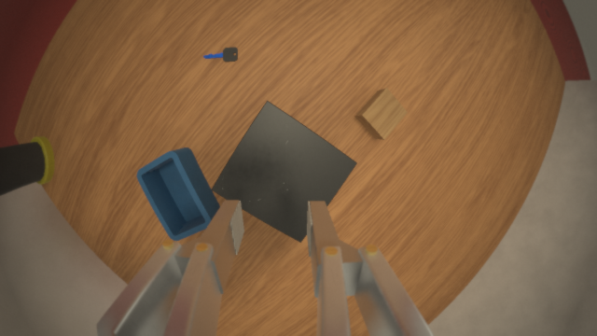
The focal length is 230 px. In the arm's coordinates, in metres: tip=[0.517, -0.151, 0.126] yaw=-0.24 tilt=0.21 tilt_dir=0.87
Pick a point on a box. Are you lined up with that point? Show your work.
Box: at (283, 171)
Spot straight below the gripper: (273, 177)
Error right in the image ≈ 0.009 m
Error up in the image ≈ 0.005 m
Image right, in the arm's axes = (cos(yaw), sin(yaw)) = (cos(-0.24), sin(-0.24)) = (0.971, -0.238)
Image up, in the arm's axes = (-sin(yaw), cos(yaw)) = (0.238, 0.971)
Move = error right * image right + error up * image up = 0.009 * (0.971, -0.238) + 0.005 * (0.238, 0.971) = (0.010, 0.003) m
New position = tip + move = (0.517, -0.151) + (0.010, 0.003) = (0.527, -0.148) m
Distance to move = sqrt(0.010^2 + 0.003^2) = 0.010 m
Lined up (within 0.02 m)? 0.010 < 0.02, so yes
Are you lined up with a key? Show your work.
Key: at (225, 54)
Spot straight below the gripper: (273, 177)
Error right in the image ≈ -0.063 m
Error up in the image ≈ 0.145 m
Image right, in the arm's axes = (cos(yaw), sin(yaw)) = (cos(-0.24), sin(-0.24)) = (0.971, -0.238)
Image up, in the arm's axes = (-sin(yaw), cos(yaw)) = (0.238, 0.971)
Move = error right * image right + error up * image up = -0.063 * (0.971, -0.238) + 0.145 * (0.238, 0.971) = (-0.027, 0.156) m
New position = tip + move = (0.517, -0.151) + (-0.027, 0.156) = (0.490, 0.005) m
Distance to move = sqrt((-0.027)^2 + 0.156^2) = 0.158 m
Lined up (within 0.02 m)? 0.158 >= 0.02, so no
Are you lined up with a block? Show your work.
Block: at (381, 114)
Spot straight below the gripper: (273, 177)
Error right in the image ≈ 0.134 m
Error up in the image ≈ 0.068 m
Image right, in the arm's axes = (cos(yaw), sin(yaw)) = (cos(-0.24), sin(-0.24)) = (0.971, -0.238)
Image up, in the arm's axes = (-sin(yaw), cos(yaw)) = (0.238, 0.971)
Move = error right * image right + error up * image up = 0.134 * (0.971, -0.238) + 0.068 * (0.238, 0.971) = (0.146, 0.034) m
New position = tip + move = (0.517, -0.151) + (0.146, 0.034) = (0.663, -0.117) m
Distance to move = sqrt(0.146^2 + 0.034^2) = 0.150 m
Lined up (within 0.02 m)? 0.150 >= 0.02, so no
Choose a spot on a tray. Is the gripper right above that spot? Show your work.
Tray: at (176, 195)
Spot straight below the gripper: (273, 177)
Error right in the image ≈ -0.135 m
Error up in the image ≈ -0.039 m
Image right, in the arm's axes = (cos(yaw), sin(yaw)) = (cos(-0.24), sin(-0.24)) = (0.971, -0.238)
Image up, in the arm's axes = (-sin(yaw), cos(yaw)) = (0.238, 0.971)
Move = error right * image right + error up * image up = -0.135 * (0.971, -0.238) + (-0.039) * (0.238, 0.971) = (-0.140, -0.006) m
New position = tip + move = (0.517, -0.151) + (-0.140, -0.006) = (0.377, -0.157) m
Distance to move = sqrt((-0.140)^2 + (-0.006)^2) = 0.140 m
Lined up (within 0.02 m)? 0.140 >= 0.02, so no
